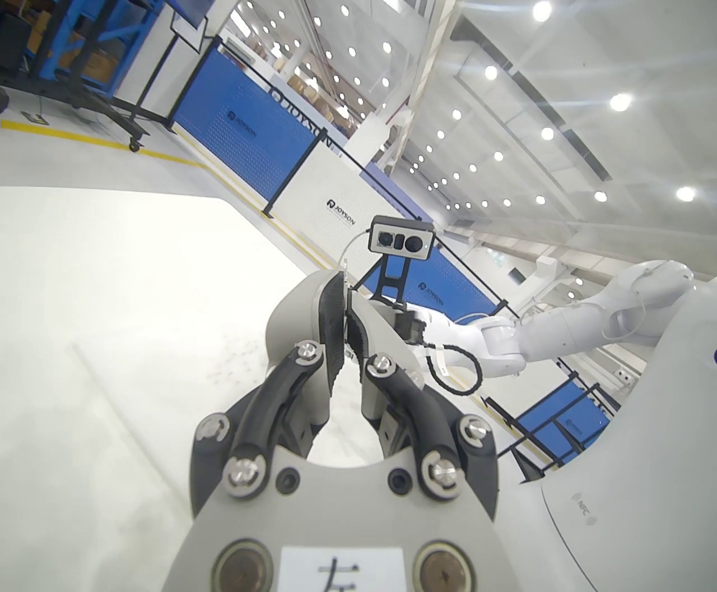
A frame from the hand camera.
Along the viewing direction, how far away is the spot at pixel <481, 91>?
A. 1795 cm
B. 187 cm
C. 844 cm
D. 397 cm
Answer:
D
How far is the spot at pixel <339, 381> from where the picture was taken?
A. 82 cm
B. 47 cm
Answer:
B
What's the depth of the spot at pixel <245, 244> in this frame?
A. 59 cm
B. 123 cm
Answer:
A
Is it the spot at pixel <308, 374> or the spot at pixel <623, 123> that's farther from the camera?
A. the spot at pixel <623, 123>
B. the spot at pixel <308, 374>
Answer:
A
